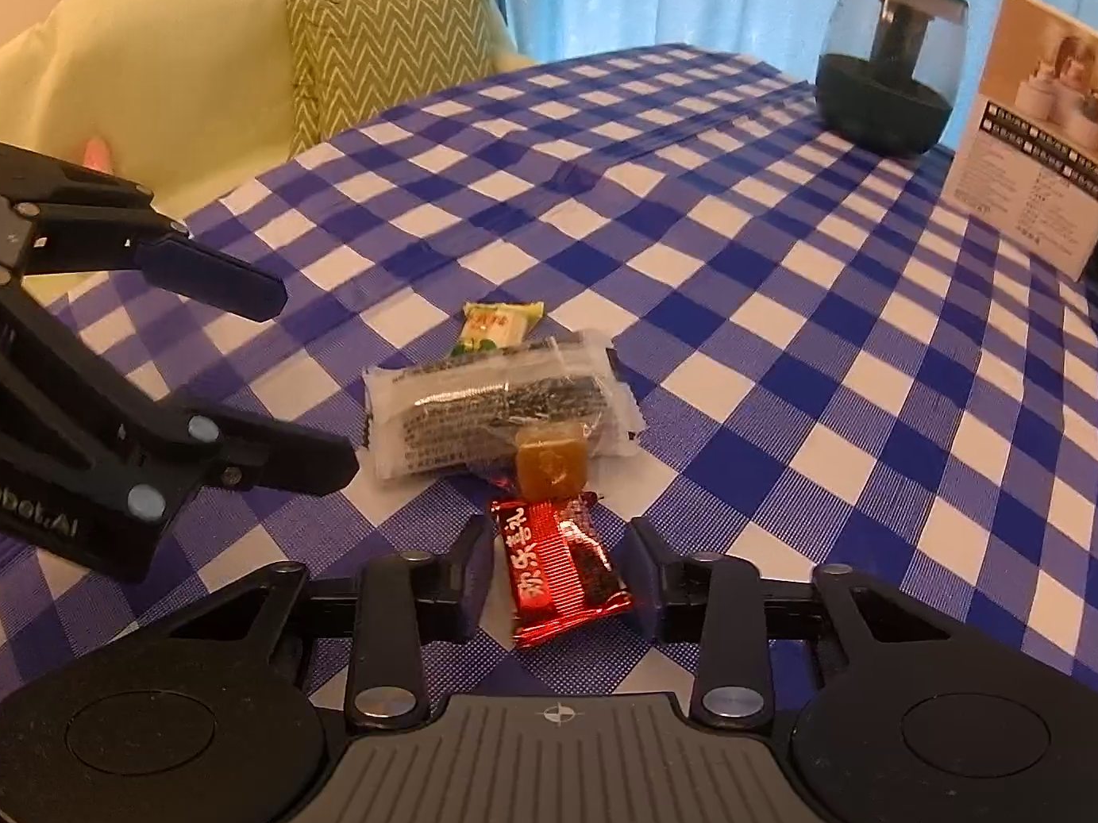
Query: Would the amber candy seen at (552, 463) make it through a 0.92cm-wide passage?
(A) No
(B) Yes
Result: (A) No
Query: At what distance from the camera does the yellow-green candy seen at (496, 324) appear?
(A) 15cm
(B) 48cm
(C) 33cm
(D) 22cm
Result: (D) 22cm
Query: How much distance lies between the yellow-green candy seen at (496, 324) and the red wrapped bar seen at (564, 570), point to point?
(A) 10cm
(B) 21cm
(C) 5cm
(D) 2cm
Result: (A) 10cm
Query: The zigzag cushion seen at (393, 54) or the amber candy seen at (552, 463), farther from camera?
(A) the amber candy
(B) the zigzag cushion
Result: (B) the zigzag cushion
